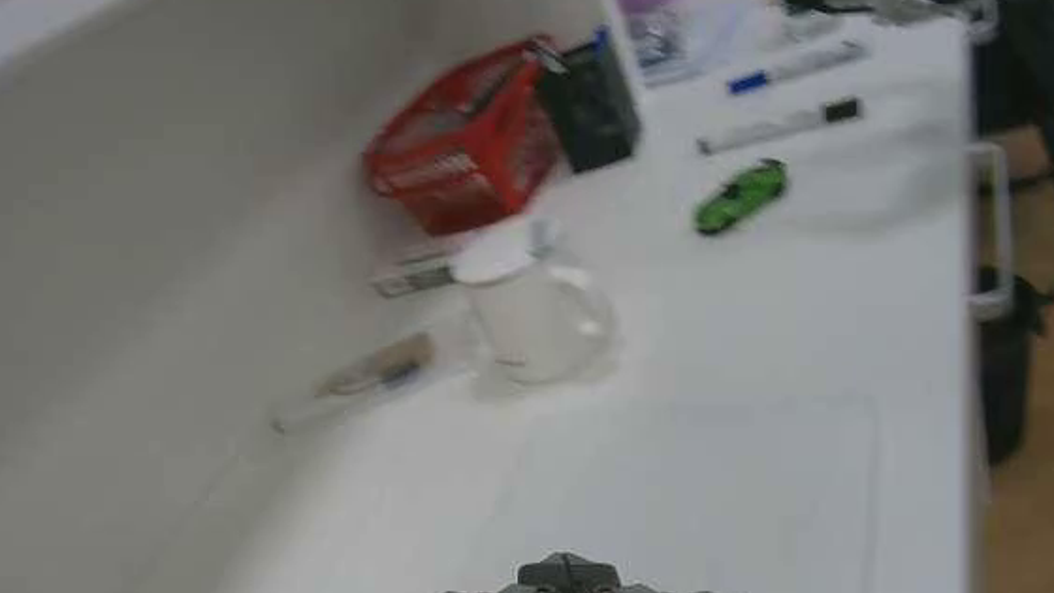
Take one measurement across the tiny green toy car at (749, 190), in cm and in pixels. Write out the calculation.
Physical size ≈ 8.3 cm
Edge pixels: (696, 227), (785, 167)
Apparent size = √((785 − 696)² + (227 − 167)²) = 107 px
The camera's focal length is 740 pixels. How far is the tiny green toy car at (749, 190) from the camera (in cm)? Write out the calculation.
Depth = focal length × physical size ÷ apparent size = 740 × 8.3 ÷ 107 = 57.4 cm
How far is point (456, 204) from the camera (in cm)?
79.4
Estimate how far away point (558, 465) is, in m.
0.457
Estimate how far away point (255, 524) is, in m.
0.584
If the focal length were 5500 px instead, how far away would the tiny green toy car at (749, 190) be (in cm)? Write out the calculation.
Depth = focal length × physical size ÷ apparent size = 5500 × 8.3 ÷ 107 = 426.6 cm
